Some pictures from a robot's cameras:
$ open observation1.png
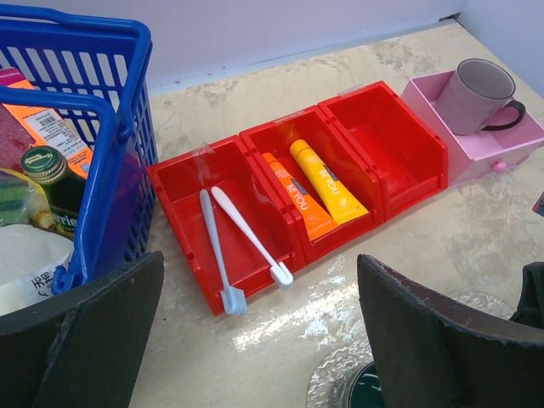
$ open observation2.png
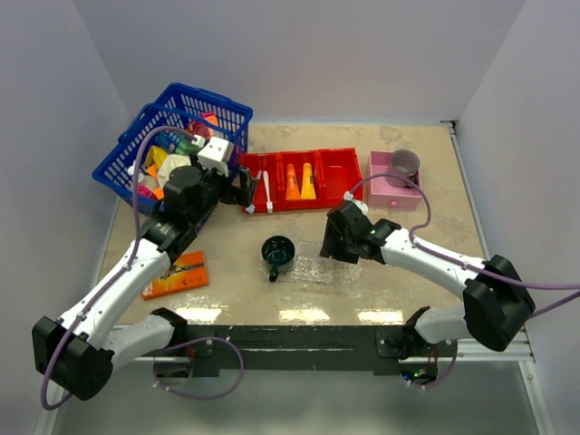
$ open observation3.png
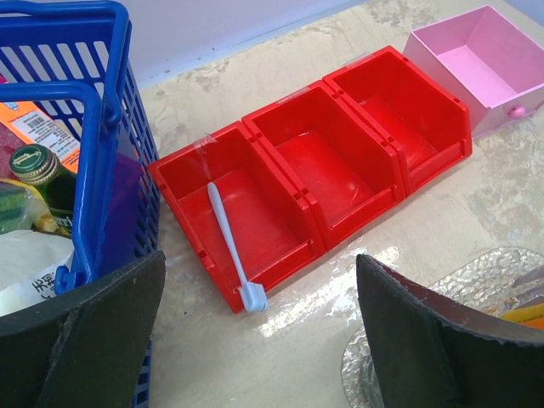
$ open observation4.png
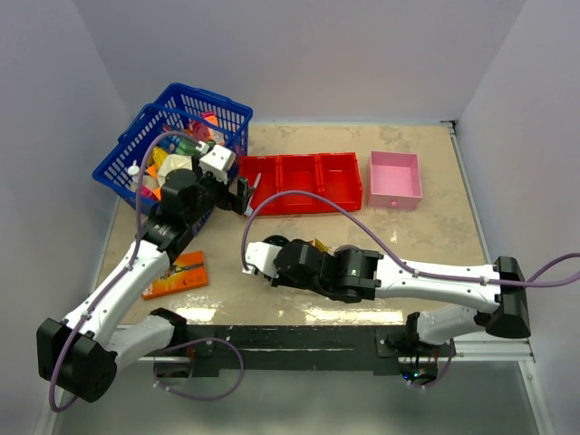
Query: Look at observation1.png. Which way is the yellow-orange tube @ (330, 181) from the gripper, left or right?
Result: right
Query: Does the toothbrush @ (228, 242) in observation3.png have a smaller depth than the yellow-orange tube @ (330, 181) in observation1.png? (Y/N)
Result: Y
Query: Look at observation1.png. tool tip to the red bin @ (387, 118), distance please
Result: 42.5 cm
